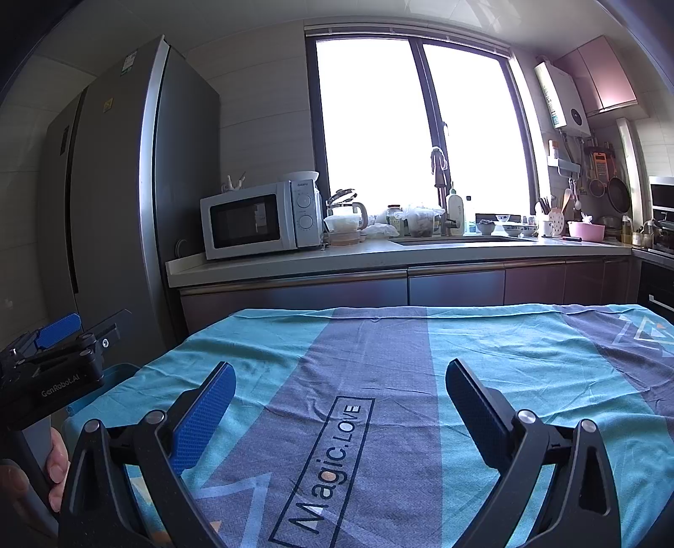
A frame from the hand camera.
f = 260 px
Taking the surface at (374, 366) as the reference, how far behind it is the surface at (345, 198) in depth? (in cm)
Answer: 89.5
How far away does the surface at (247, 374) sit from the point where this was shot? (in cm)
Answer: 30.3
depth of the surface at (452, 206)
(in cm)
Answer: 112.8
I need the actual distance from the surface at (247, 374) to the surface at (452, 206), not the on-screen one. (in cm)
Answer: 118.3
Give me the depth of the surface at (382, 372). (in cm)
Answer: 29.0
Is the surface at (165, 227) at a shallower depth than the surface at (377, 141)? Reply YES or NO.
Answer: YES
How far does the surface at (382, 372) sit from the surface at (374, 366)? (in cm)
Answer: 1.6
